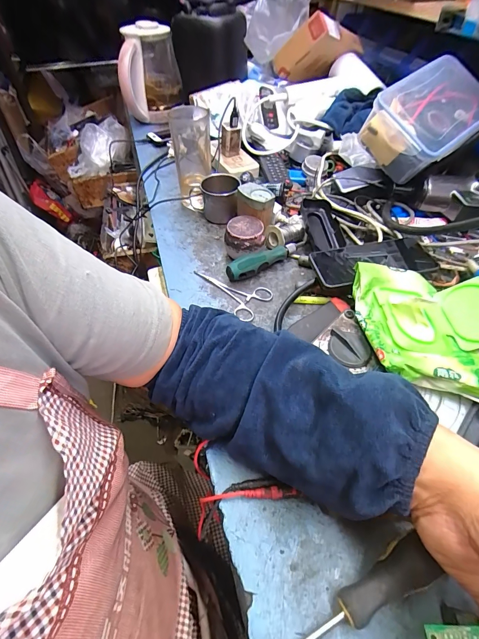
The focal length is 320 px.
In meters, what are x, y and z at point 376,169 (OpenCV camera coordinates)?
(0.238, -0.260, 0.558)

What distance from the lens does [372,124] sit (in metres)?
0.493

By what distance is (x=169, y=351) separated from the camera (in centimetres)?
27.9

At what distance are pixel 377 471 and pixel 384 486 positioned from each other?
0.051 ft

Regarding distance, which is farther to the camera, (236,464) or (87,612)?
(236,464)

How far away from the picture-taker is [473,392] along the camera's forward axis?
297 mm

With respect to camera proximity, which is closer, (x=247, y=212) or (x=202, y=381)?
(x=202, y=381)

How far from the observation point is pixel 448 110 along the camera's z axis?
1.609ft

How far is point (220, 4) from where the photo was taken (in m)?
0.679

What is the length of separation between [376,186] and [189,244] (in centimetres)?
34.2

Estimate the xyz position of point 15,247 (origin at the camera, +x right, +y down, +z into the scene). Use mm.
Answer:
(-134, -43, 192)

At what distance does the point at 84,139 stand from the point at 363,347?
94.6cm

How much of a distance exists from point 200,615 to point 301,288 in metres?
0.406

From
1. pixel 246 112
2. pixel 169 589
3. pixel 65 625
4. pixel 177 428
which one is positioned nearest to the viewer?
pixel 65 625

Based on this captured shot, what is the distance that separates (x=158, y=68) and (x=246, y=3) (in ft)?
0.887

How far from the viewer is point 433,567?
0.241 meters

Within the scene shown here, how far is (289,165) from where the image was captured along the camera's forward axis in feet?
2.336

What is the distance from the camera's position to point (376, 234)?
518mm

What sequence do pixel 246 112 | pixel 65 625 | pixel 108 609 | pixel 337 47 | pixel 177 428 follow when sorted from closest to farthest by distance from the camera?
pixel 65 625, pixel 108 609, pixel 337 47, pixel 246 112, pixel 177 428

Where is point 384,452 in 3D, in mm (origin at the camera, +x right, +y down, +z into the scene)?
(87, 80, 193)

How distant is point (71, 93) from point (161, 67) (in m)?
1.038

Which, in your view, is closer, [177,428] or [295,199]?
[295,199]

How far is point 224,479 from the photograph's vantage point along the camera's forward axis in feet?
1.016
